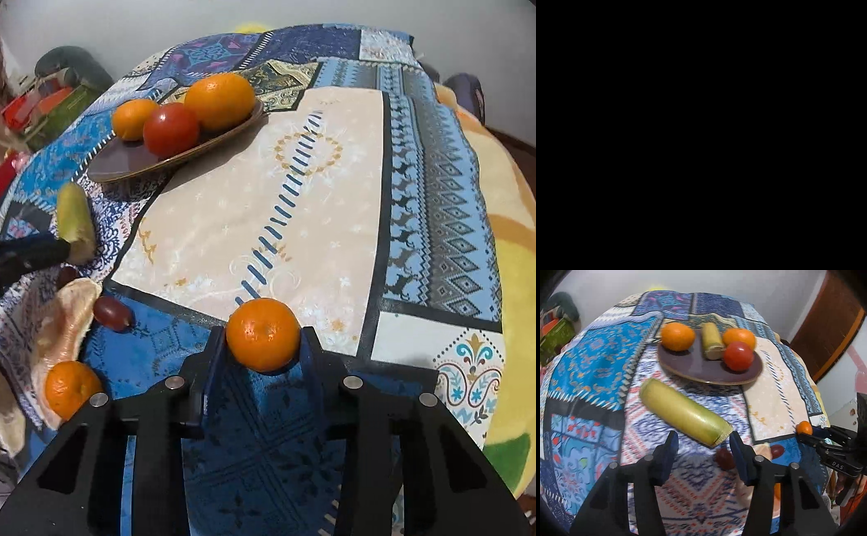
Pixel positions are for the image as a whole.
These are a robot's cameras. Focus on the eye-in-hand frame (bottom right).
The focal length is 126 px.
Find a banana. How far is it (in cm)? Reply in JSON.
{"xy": [684, 412], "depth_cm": 12.9}
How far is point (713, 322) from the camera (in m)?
0.321
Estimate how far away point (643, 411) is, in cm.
14.5
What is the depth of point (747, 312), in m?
0.406
